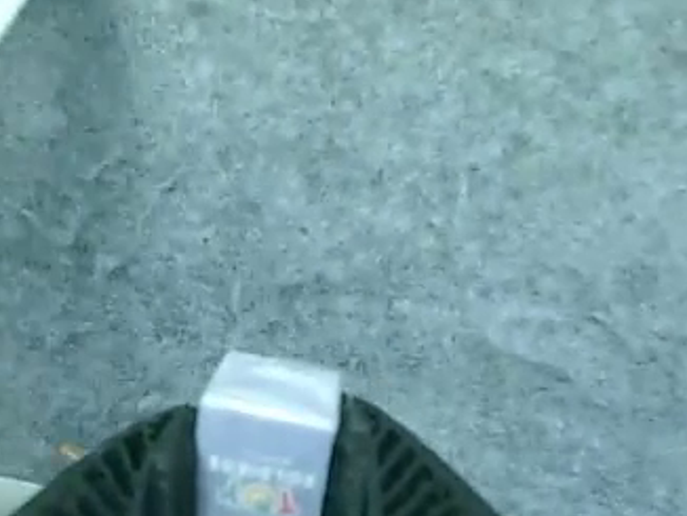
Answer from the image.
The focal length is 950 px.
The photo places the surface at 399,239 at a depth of 220 mm.
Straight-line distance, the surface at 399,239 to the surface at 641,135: 58 mm.
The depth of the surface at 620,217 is 215 mm.
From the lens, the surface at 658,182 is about 213 mm away.
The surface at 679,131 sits 211 mm from the camera.
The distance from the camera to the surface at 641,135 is 212 mm.
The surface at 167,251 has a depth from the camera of 225 mm.
